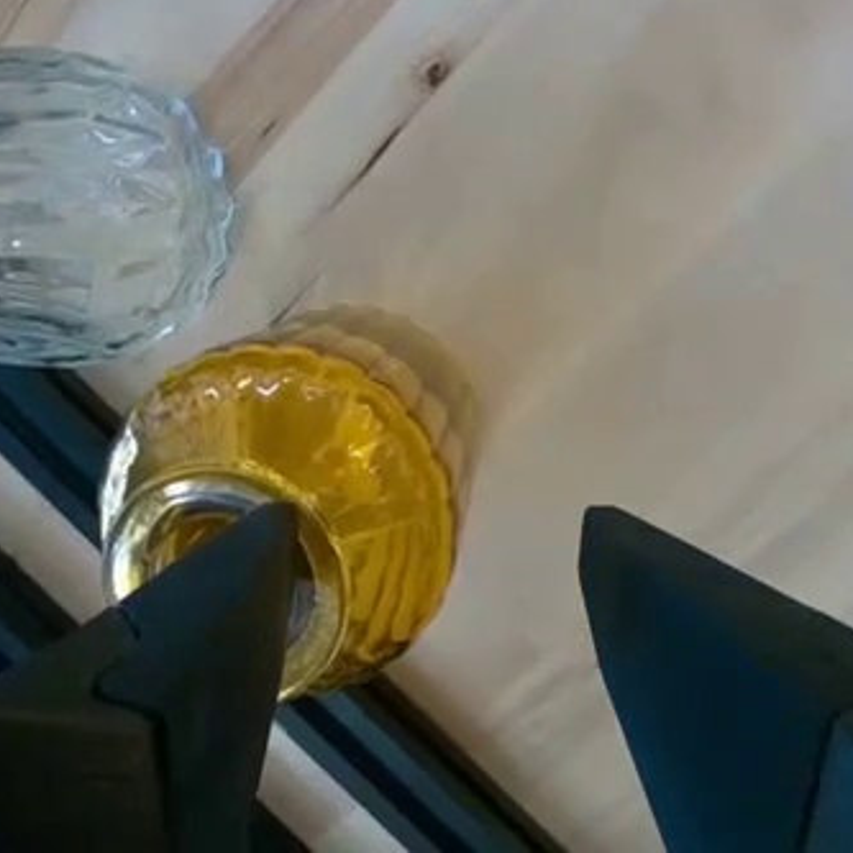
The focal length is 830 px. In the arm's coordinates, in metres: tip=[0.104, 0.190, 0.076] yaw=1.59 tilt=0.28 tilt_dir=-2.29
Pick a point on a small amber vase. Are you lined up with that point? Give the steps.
Small amber vase: at (313, 416)
Where the gripper would land: (498, 415)
Offset right in the picture ≈ -0.021 m
Offset up in the picture ≈ 0.014 m
Picture right, in the arm's axes = (cos(yaw), sin(yaw)) = (cos(1.59), sin(1.59)) = (-0.019, 1.000)
Picture up, in the arm's axes = (-sin(yaw), cos(yaw)) = (-1.000, -0.019)
Move = offset right × picture right + offset up × picture up = -0.021 × (-0.019, 1.000) + 0.014 × (-1.000, -0.019) = (-0.014, -0.021) m
Goal = tip + move = (0.104, 0.190) + (-0.014, -0.021) = (0.090, 0.169) m
Length of the move = √((-0.014)² + (-0.021)²) = 0.025 m
Lined up (within 0.02 m)? 0.025 ≥ 0.02, so no
